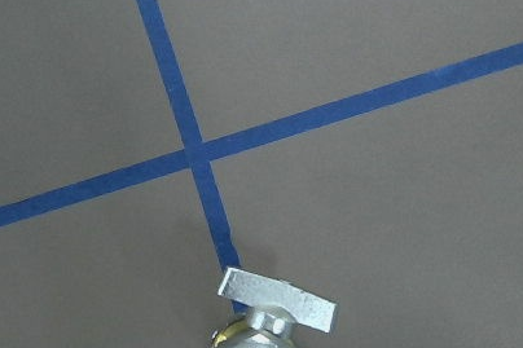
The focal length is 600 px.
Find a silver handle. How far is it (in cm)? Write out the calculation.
Location: (278, 302)
Edge pixels: (224, 278), (333, 318)
Size in the image = sqrt((333 - 224)^2 + (318 - 278)^2) = 116 px
True size ≈ 4.8 cm
Depth = focal length * true size / size in the image = 600 * 4.8 / 116 = 24.8 cm
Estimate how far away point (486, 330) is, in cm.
29.0
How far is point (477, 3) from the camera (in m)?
0.29
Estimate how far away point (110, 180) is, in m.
0.31
